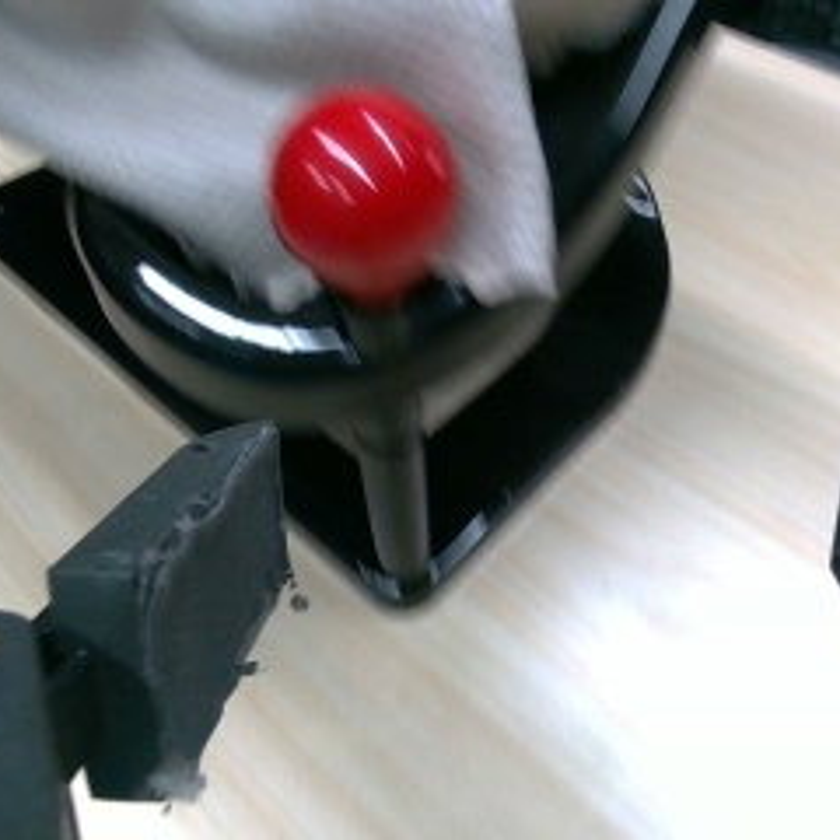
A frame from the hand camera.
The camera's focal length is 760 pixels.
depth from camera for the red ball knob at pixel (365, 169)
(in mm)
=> roughly 110 millimeters
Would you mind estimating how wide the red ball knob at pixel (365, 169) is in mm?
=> roughly 28 millimeters
